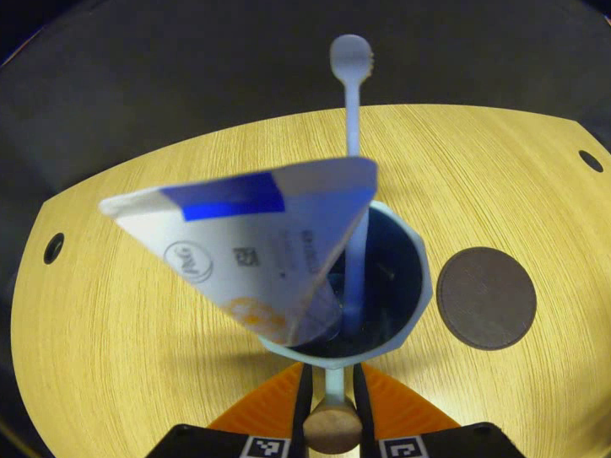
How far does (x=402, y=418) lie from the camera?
75 mm

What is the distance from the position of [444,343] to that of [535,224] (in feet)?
0.678

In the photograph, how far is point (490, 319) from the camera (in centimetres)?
19.6

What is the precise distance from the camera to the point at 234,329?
0.230m

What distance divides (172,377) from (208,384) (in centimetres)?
4.3

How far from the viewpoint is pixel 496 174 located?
11.14 inches

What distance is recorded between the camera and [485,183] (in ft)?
0.919

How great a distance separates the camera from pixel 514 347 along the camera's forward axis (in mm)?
178

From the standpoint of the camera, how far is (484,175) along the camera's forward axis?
285mm

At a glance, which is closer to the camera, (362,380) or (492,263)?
(362,380)

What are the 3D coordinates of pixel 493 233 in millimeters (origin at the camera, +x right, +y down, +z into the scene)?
(206, 0, 246)

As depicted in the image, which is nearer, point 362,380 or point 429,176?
point 362,380

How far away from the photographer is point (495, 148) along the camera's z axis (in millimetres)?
300

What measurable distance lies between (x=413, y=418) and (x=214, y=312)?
0.697 feet

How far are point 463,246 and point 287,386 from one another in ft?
0.746

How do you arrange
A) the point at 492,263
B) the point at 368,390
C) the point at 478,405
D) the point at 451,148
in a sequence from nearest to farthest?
the point at 368,390 < the point at 478,405 < the point at 492,263 < the point at 451,148

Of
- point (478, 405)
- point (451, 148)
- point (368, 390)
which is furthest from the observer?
point (451, 148)

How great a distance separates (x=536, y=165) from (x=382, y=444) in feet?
1.416

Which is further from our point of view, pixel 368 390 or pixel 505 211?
pixel 505 211

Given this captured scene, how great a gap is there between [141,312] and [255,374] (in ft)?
0.514

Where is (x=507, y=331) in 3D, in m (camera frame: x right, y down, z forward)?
(0.192, 0.107, 0.186)

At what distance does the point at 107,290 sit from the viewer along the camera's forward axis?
27.7 centimetres

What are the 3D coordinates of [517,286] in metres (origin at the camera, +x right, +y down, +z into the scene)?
(0.217, 0.062, 0.208)
